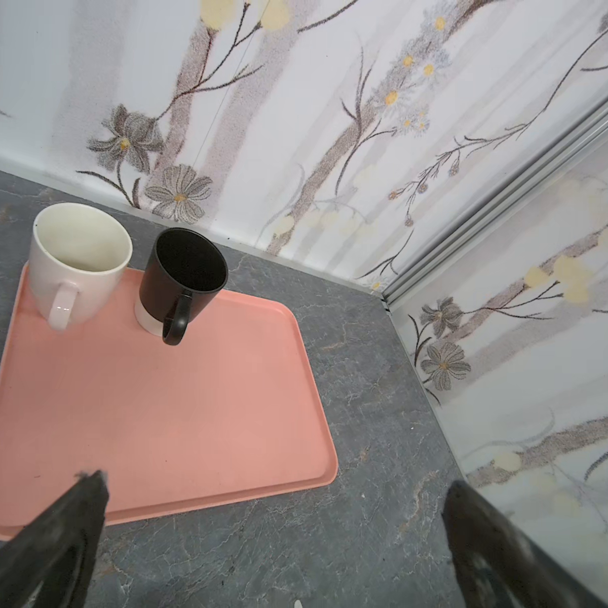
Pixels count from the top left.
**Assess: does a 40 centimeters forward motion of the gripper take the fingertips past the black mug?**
yes

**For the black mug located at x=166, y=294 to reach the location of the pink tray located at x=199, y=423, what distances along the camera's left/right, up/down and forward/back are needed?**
right by 2.9 centimeters, down by 13.6 centimeters, forward by 2.7 centimeters

